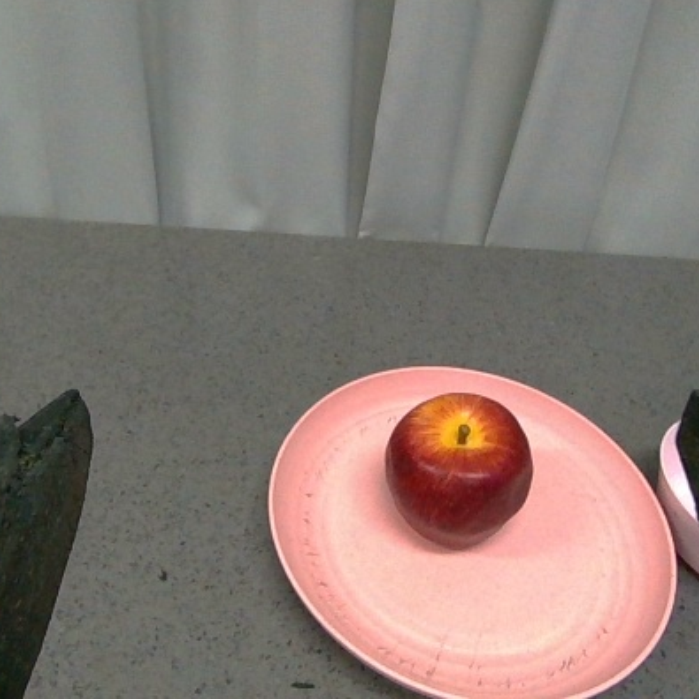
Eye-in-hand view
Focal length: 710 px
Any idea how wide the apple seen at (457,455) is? That'd be about 8.2 cm.
